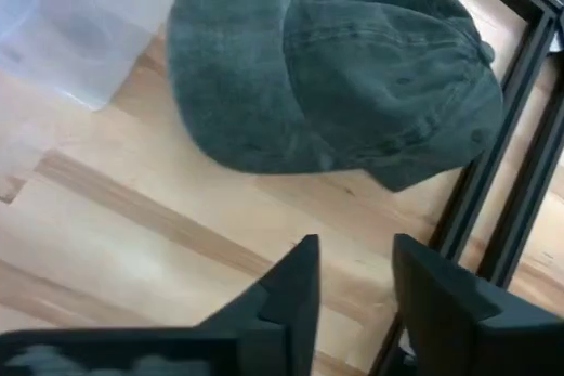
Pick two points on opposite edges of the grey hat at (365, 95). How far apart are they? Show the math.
Actual size ≈ 21.8 cm
Endpoints: (174, 95), (500, 95)
Size in the image = 500 - 174 = 326 px
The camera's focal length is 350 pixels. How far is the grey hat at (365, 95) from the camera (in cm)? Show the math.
Depth = focal length × actual size / size in the image = 350 × 21.8 / 326 = 23.4 cm
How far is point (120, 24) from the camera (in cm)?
24.7
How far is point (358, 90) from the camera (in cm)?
22.5
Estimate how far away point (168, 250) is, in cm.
25.1
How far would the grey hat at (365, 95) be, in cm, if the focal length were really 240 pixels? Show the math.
Depth = focal length × actual size / size in the image = 240 × 21.8 / 326 = 16.0 cm
